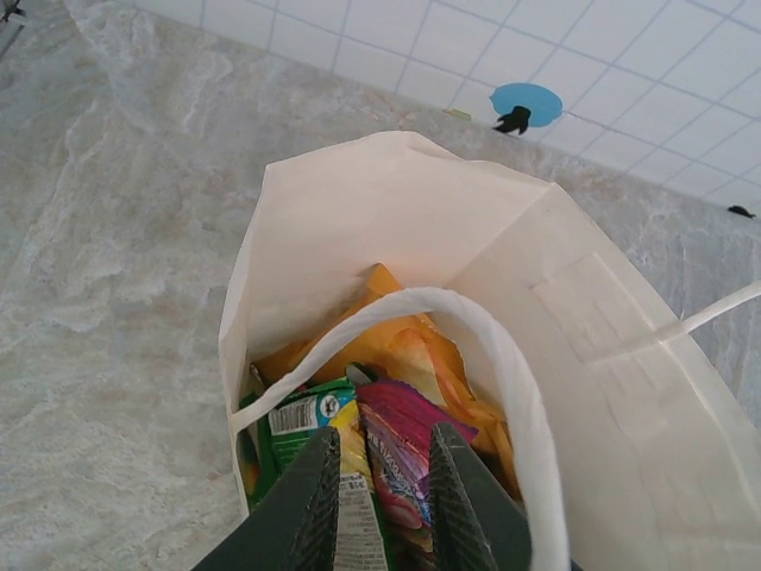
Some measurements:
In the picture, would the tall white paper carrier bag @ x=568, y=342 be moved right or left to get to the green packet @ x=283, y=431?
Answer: left
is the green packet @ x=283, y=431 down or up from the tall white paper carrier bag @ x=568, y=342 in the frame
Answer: down
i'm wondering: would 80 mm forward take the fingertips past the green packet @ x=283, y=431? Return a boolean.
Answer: False
